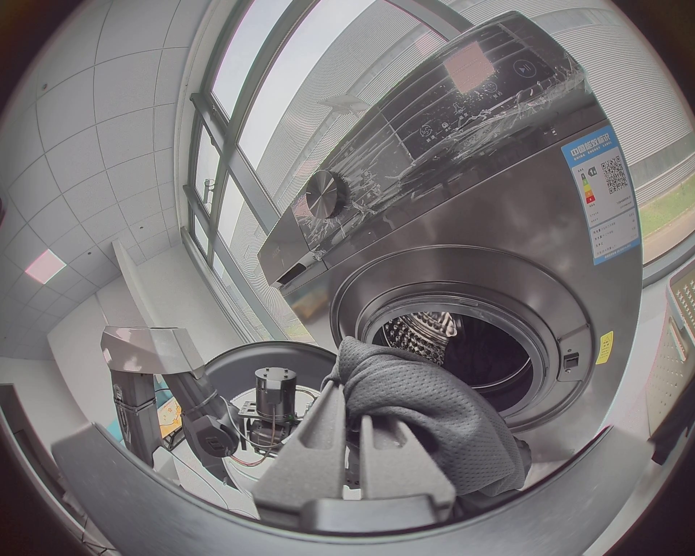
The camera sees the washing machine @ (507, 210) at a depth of 12.8 cm.
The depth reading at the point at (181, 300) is 284.3 cm.
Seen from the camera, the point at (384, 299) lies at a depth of 27.4 cm.
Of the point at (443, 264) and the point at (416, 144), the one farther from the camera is the point at (443, 264).
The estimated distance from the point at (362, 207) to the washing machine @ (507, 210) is 14.4 cm.
